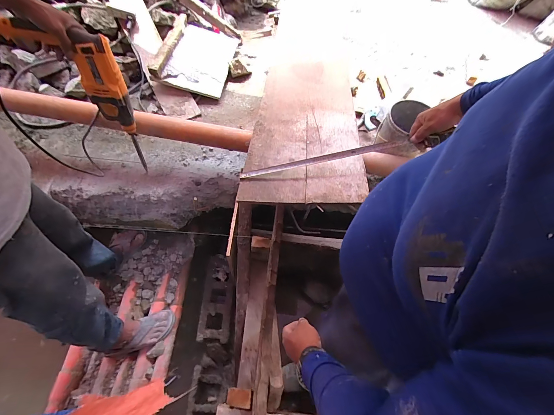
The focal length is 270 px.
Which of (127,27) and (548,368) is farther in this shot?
(127,27)

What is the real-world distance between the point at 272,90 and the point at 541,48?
1.814 meters

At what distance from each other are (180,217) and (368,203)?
873mm

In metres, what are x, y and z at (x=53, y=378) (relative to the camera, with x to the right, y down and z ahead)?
(-1.027, 0.785, 1.219)

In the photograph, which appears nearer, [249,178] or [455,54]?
[249,178]

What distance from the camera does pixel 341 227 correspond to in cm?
118.0

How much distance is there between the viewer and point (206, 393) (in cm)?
113.6

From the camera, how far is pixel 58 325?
68.0 cm

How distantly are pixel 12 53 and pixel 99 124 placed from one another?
51.1 cm

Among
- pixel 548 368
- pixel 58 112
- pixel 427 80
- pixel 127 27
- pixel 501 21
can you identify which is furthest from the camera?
pixel 501 21

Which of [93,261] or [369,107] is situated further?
[369,107]

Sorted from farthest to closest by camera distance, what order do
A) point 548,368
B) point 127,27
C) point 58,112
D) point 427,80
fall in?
1. point 427,80
2. point 127,27
3. point 58,112
4. point 548,368

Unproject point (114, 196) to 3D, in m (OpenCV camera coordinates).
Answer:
(-0.599, -0.040, 0.983)

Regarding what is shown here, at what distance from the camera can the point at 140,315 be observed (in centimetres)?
109.7

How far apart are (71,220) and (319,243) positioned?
79.9 cm

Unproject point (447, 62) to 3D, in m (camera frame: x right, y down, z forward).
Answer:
(0.923, -0.785, 1.440)

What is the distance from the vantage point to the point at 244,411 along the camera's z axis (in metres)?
0.738

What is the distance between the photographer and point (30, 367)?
1214 millimetres

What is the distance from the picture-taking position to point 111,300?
1.123 m

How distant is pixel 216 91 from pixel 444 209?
122.0cm

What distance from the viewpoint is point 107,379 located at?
3.166 feet

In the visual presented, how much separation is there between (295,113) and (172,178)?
52.5 cm

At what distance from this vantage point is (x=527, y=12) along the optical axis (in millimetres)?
1639
